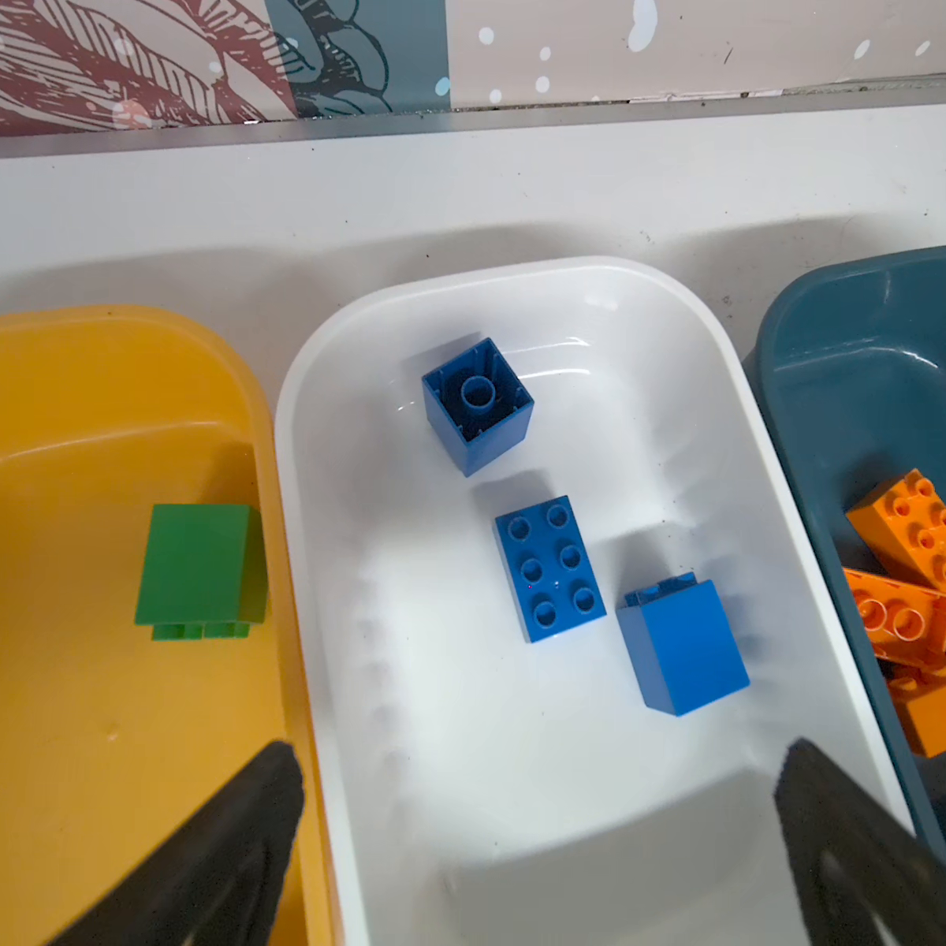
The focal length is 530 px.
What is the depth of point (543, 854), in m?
0.201
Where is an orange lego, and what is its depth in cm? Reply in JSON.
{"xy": [914, 534], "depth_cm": 23.5}
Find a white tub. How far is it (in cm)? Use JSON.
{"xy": [541, 813], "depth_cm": 20.4}
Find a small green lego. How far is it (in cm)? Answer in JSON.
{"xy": [204, 553], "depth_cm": 18.4}
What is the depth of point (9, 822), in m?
0.181
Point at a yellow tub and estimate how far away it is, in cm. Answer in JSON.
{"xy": [5, 743], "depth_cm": 18.7}
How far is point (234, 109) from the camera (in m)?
0.294
